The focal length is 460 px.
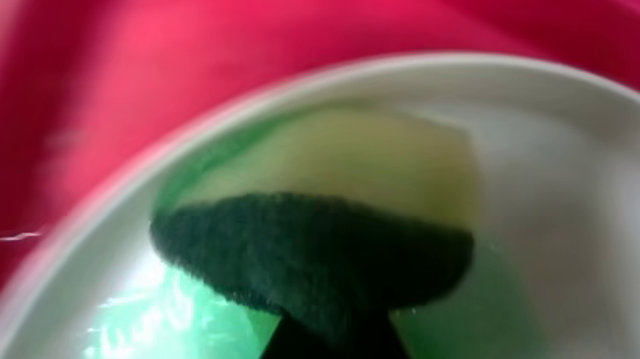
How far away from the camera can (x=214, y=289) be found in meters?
0.094

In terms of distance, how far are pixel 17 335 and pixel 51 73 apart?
0.170 feet

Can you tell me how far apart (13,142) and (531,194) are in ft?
0.345

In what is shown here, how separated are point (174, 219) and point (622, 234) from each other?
0.333ft

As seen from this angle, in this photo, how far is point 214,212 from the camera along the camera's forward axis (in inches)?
3.59

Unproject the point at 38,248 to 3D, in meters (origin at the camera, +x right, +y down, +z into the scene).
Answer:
(-0.056, 0.014, 0.093)

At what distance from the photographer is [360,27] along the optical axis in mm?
93

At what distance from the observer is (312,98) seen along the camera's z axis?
9.1 centimetres

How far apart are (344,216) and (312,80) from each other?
0.093 ft

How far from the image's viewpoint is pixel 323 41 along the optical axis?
3.64 inches

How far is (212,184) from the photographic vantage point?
91mm

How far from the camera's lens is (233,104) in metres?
0.093

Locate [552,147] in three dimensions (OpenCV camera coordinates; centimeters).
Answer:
(5.1, -0.7, 9.8)

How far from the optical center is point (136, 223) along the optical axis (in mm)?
93

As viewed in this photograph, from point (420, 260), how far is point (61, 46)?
82mm

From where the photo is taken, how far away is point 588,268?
0.106m

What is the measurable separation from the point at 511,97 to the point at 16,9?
3.62 inches

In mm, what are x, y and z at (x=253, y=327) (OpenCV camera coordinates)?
(-13, 30, 95)
